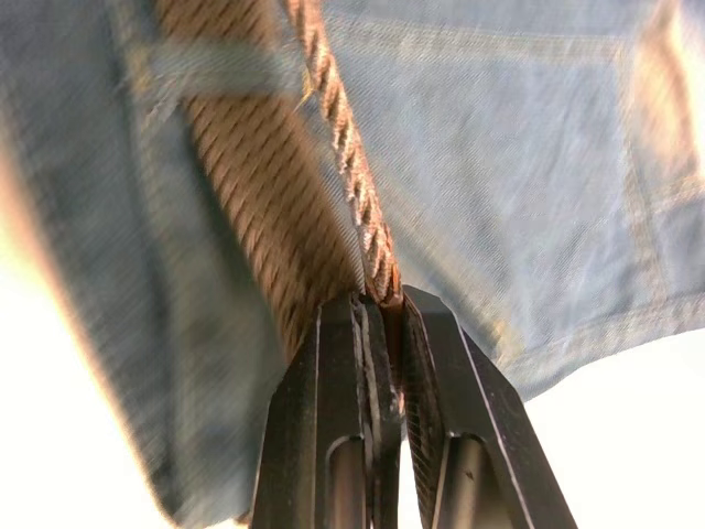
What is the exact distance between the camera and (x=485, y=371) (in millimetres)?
67

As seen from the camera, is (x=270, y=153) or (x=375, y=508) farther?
(x=270, y=153)

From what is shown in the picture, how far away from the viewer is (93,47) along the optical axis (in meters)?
0.11

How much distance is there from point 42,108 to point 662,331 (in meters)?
0.32

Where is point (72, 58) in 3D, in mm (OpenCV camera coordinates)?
(-71, -51, 108)

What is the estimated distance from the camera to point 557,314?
0.719ft

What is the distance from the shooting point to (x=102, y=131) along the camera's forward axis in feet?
0.36

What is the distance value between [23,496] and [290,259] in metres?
0.10

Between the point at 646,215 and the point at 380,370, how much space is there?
0.25 m

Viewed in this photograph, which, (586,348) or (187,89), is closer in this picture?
(187,89)

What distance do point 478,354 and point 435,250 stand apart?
0.11 meters

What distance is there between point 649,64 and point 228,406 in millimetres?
286

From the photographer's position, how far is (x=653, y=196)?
10.06 inches

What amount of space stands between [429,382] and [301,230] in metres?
0.05

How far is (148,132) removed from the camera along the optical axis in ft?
0.36

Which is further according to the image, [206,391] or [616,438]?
[616,438]

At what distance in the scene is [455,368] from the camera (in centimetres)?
6.7

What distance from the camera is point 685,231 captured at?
10.66 inches

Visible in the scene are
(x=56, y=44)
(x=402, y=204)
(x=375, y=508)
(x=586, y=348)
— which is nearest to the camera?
(x=375, y=508)

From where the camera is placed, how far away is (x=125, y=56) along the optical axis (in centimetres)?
10.9

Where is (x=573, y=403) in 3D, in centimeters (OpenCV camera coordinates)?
(11.9, 7.8, 23.3)

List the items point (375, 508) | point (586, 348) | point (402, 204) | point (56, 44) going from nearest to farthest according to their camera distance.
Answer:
point (375, 508), point (56, 44), point (402, 204), point (586, 348)

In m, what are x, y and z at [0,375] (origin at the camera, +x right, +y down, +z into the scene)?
(-0.090, 0.030, 0.109)
